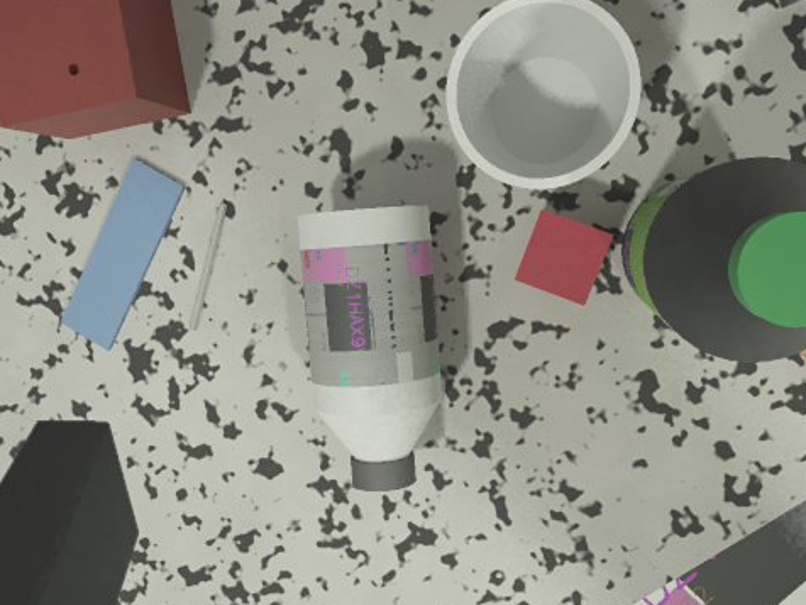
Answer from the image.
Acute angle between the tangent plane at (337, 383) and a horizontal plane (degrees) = 23°
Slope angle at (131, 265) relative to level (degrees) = 0°
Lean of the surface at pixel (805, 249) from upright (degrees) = 90°
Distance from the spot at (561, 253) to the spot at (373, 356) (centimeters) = 9 cm
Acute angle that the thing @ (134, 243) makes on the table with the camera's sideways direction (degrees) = 62°
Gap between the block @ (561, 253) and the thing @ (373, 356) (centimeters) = 4 cm
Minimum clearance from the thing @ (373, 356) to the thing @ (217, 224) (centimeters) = 5 cm
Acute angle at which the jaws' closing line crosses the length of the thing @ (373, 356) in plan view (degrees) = 85°
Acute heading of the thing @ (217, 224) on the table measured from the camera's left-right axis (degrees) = 74°
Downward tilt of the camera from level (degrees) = 79°
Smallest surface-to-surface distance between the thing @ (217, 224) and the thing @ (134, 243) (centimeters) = 2 cm
